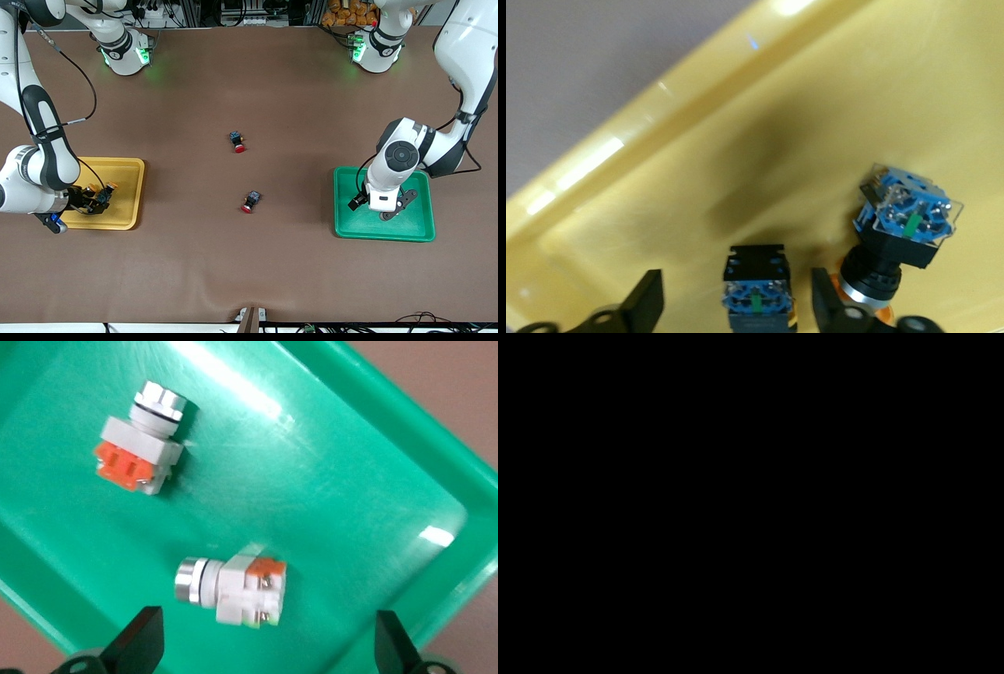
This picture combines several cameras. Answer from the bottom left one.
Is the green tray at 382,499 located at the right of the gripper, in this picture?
yes

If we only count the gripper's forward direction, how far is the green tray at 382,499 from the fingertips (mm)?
67 mm

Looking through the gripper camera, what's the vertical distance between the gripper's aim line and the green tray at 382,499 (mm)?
up by 53 mm

